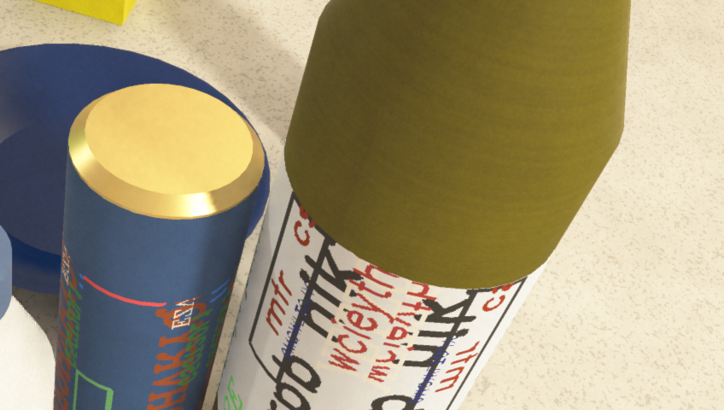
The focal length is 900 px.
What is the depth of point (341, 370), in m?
0.235
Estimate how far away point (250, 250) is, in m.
0.405
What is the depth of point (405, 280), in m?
0.209
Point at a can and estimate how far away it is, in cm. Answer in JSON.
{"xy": [150, 246], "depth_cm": 23.7}
